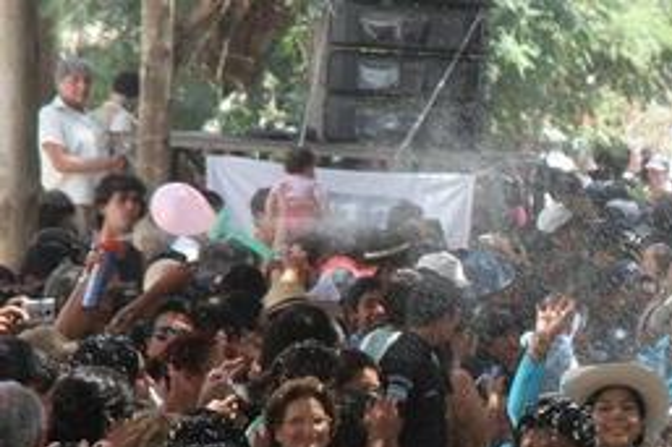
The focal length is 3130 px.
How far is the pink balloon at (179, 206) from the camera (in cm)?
1654.7
